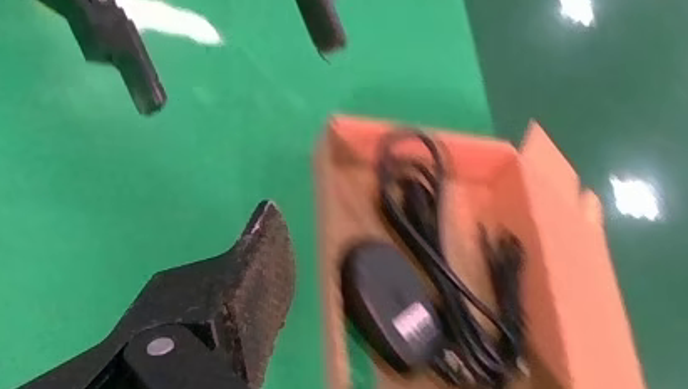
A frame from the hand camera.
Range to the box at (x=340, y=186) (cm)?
Its depth is about 63.0 cm.

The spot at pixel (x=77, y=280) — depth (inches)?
It's about 20.5 in away.

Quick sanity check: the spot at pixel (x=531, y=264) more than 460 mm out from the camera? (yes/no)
Yes

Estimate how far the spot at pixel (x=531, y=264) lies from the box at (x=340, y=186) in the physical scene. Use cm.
About 18.4 cm apart.

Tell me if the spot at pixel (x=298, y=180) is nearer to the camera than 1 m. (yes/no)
Yes

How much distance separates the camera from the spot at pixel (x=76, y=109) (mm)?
Roughly 585 mm from the viewpoint.

